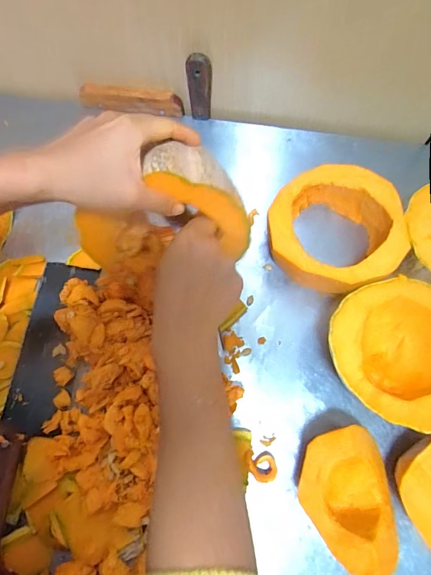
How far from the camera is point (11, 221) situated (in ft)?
1.523

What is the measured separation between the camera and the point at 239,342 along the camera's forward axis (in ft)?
1.378

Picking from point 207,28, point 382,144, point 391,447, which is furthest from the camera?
point 382,144

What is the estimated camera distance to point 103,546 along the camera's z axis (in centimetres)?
34.5

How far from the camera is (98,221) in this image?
32.9 cm

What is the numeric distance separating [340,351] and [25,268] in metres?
0.372

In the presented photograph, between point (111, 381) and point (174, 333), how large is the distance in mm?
141

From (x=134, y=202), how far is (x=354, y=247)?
31.8 cm

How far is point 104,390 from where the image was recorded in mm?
383

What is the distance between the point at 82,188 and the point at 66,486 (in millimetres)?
291

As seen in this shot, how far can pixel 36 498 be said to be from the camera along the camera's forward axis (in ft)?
1.165

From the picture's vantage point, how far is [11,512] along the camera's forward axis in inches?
14.02

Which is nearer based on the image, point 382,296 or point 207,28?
point 382,296

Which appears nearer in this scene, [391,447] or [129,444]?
[129,444]

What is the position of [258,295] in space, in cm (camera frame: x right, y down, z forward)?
(5.2, 1.0, 43.9)

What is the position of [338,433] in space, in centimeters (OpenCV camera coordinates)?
(11.4, 13.5, 33.4)

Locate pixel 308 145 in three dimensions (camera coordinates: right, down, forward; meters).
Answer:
(0.134, -0.203, 0.517)

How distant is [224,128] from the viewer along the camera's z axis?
52.7 cm

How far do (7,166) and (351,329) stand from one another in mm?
324

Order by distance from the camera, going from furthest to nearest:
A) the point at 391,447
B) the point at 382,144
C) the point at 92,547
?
the point at 382,144
the point at 391,447
the point at 92,547

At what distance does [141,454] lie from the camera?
356 millimetres

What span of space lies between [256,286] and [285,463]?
0.650 feet

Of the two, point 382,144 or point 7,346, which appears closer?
point 7,346
